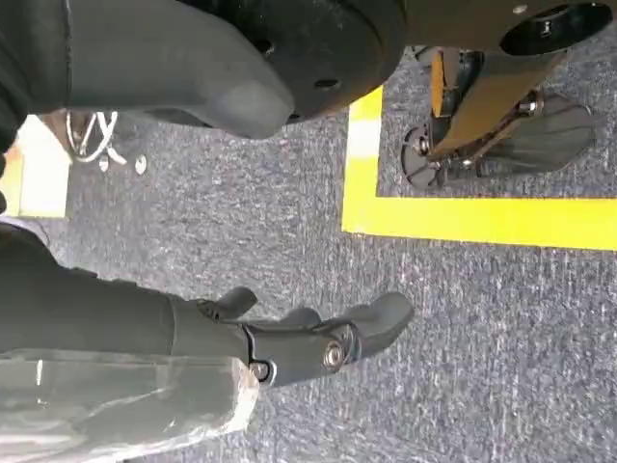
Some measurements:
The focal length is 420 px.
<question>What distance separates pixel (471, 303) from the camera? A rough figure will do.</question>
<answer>The camera is 0.56 metres from pixel (471, 303).</answer>
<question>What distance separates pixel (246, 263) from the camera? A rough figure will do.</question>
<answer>The camera is 0.82 metres from pixel (246, 263).</answer>
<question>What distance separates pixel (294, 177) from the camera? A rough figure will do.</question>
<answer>The camera is 0.76 metres from pixel (294, 177).</answer>
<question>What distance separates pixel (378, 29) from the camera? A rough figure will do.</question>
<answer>The camera is 0.12 metres from pixel (378, 29).</answer>
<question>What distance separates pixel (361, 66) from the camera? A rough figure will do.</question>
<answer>The camera is 0.13 metres from pixel (361, 66).</answer>
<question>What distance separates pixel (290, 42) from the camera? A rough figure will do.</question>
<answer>The camera is 0.11 metres from pixel (290, 42).</answer>
